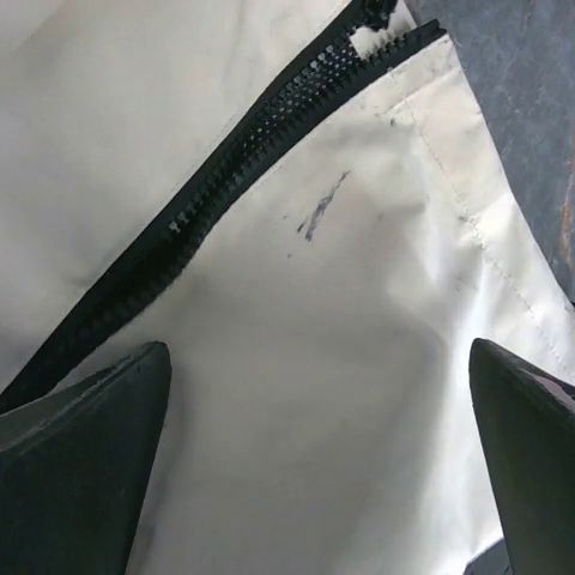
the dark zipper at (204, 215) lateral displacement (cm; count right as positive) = -3.1
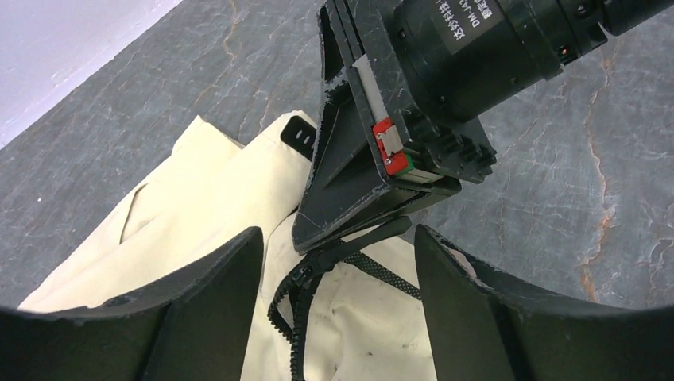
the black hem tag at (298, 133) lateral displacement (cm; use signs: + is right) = -2.6
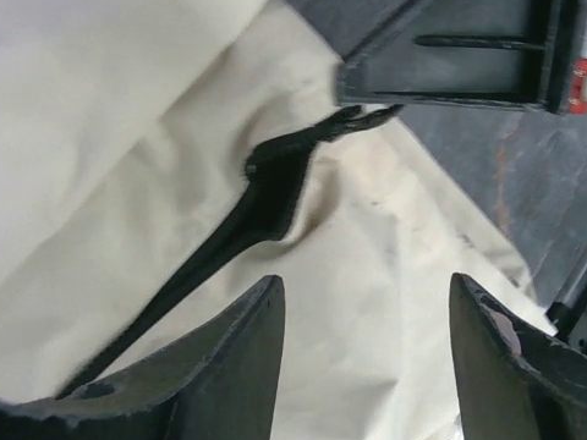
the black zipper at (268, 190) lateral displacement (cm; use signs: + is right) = -4.5
